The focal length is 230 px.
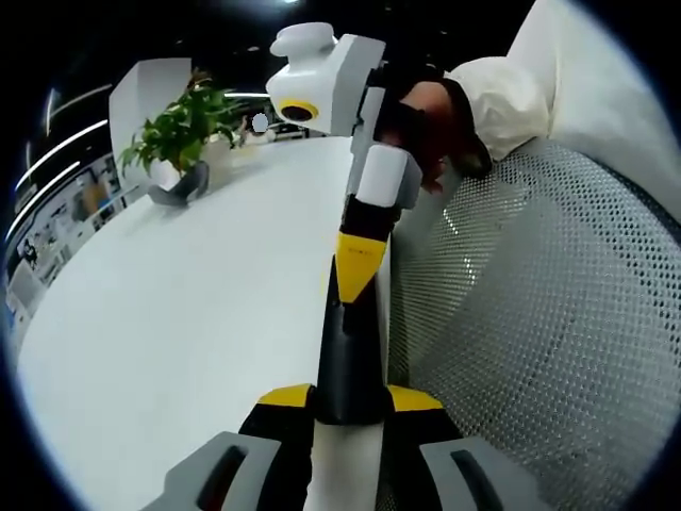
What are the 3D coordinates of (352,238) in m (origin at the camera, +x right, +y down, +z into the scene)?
(0.000, -0.017, 0.113)

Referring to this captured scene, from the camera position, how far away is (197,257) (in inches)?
9.28

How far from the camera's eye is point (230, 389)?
0.118 m

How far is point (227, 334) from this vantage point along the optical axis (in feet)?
0.496

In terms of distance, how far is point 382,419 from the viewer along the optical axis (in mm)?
101

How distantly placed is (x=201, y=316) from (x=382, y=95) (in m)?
0.209

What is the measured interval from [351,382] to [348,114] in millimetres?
154

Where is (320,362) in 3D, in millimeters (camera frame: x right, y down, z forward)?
(-18, 53, 125)

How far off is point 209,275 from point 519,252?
27.8 cm

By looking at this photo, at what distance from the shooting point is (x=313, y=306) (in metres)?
0.175

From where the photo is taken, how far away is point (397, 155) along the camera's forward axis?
8.8cm

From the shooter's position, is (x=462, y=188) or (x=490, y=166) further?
(x=462, y=188)

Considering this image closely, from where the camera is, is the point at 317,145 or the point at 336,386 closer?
the point at 336,386

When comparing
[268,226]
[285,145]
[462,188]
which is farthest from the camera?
[285,145]

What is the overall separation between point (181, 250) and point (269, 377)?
247mm

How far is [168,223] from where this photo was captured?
33.8 cm

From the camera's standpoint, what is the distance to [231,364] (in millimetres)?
132
